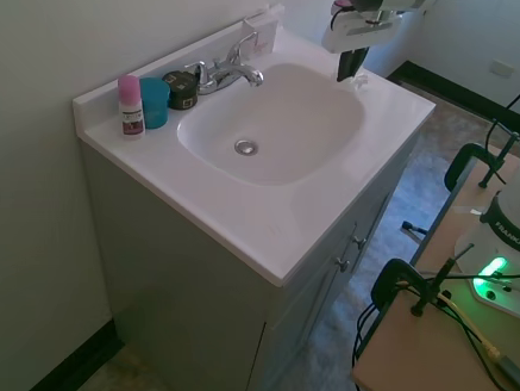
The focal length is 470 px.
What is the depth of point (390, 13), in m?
0.946
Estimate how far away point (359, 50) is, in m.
1.033
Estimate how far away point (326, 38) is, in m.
0.951
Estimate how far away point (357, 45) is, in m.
0.991
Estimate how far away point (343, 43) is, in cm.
95.7
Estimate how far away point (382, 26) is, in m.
1.004
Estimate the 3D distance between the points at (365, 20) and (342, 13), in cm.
6.4
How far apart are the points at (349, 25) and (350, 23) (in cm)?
0.5
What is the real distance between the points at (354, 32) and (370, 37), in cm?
5.9
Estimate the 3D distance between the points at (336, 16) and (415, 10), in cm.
15.0
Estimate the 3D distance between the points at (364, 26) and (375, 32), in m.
0.043
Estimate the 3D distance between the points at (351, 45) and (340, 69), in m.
0.081
